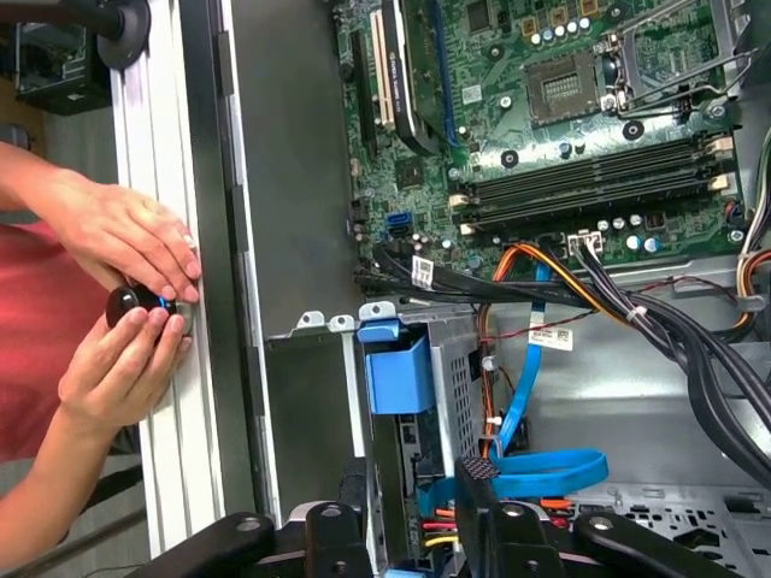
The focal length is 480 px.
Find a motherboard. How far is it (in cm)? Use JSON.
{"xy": [499, 133], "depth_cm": 32.4}
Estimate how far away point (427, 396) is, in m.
0.207
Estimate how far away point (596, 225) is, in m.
0.294
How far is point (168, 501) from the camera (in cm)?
47.7
